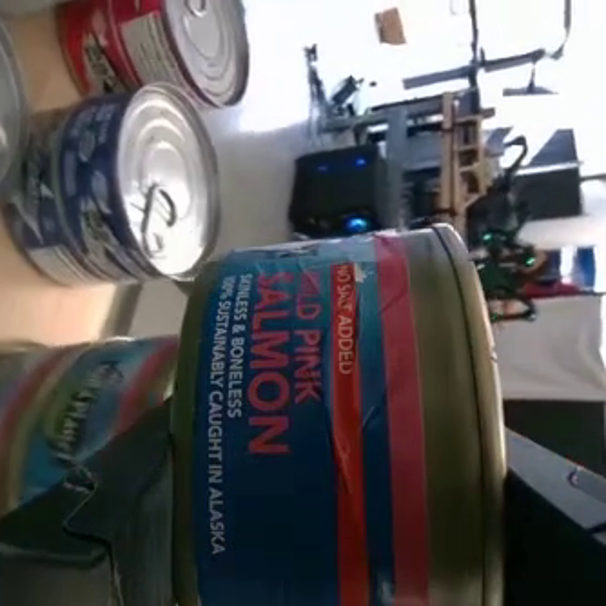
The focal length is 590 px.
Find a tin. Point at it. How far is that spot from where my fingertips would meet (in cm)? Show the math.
Where the fingertips would meet: pixel (318, 424), depth ≈ 10.9 cm
Tin: pixel (343, 561), depth ≈ 7.6 cm
Forward = object depth - fingertip depth = 7.6 - 10.9 = -3.3 cm
Right of the fingertips ≈ 0.0 cm
Down from the fingertips ≈ 1.2 cm
Straight-line distance = √(forward² + right² + down²) = √((-3.3)² + 0.0² + 1.2²) = 3.5 cm
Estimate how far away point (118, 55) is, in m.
0.281
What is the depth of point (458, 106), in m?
3.746
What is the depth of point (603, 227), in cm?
414.1
